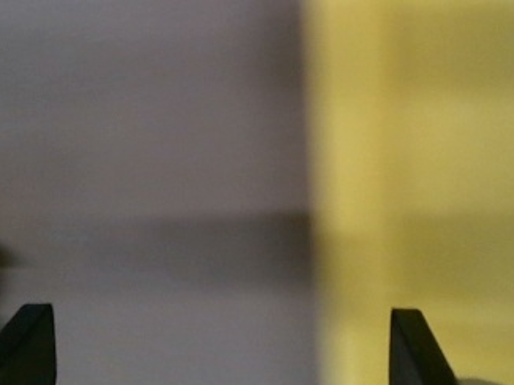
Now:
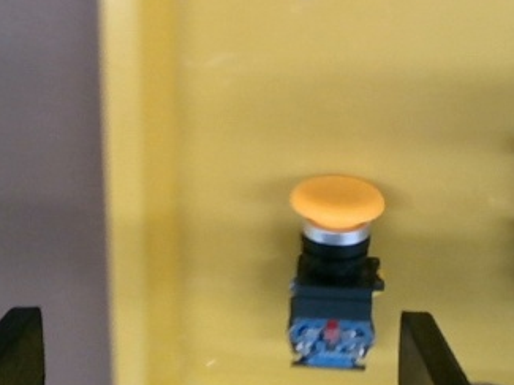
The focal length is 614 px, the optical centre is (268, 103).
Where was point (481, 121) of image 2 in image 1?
out of view
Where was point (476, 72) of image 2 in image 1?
out of view
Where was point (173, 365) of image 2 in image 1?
hidden
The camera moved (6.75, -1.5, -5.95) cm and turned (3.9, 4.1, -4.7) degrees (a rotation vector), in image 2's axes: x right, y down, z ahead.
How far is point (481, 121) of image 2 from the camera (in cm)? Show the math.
Same point in image 1: out of view, so can't triangulate
Depth by eye ≈ 26.5 cm
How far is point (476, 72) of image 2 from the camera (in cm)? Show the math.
Same point in image 1: out of view, so can't triangulate
Depth by eye ≈ 26.1 cm
